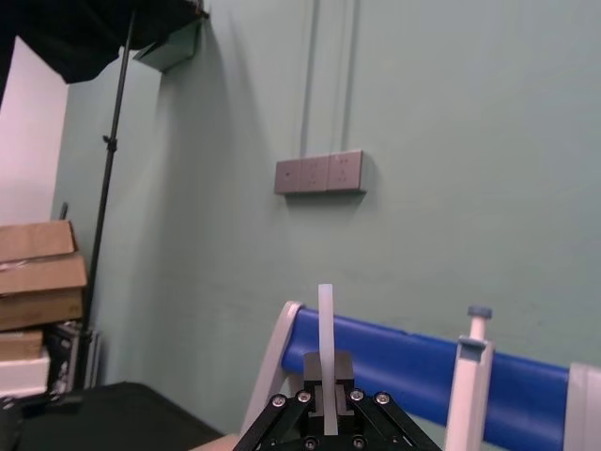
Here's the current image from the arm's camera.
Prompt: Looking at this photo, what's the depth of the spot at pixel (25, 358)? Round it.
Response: It's roughly 1.5 metres from the lens.

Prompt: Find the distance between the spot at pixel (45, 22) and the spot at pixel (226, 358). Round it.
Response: It comes to 1.1 metres.

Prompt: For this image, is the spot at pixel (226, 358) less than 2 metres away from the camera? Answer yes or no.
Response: yes

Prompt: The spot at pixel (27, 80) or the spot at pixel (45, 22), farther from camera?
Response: It's the spot at pixel (27, 80).

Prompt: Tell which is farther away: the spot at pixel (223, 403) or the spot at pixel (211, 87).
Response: My answer is the spot at pixel (211, 87).

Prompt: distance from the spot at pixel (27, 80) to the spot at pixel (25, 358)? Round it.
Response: The distance is about 1.7 metres.

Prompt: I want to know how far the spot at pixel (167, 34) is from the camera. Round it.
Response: Its depth is about 1.3 metres.

